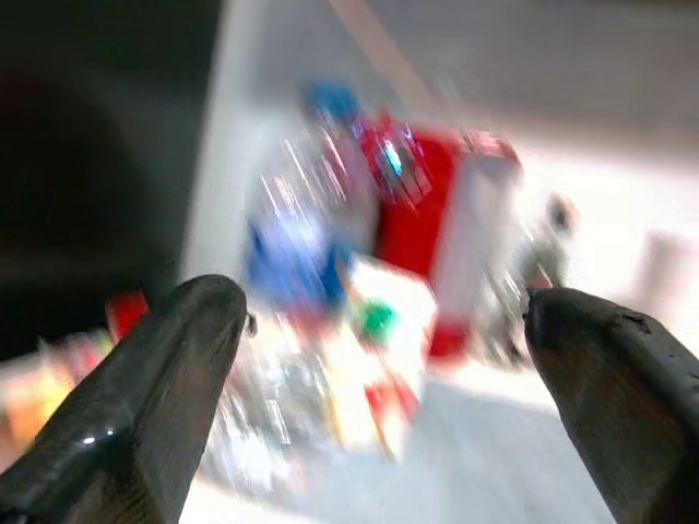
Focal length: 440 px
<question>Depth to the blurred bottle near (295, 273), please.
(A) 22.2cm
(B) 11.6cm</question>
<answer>(A)</answer>
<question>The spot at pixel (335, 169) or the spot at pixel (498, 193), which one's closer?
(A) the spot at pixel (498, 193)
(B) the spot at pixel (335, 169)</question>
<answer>(B)</answer>
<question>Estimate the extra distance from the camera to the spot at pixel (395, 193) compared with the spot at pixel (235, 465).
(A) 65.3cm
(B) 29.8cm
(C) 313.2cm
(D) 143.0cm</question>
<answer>(B)</answer>
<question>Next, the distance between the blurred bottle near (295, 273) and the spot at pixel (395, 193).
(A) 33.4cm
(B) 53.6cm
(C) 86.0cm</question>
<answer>(A)</answer>
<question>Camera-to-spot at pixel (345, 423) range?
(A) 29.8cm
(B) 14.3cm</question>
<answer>(A)</answer>
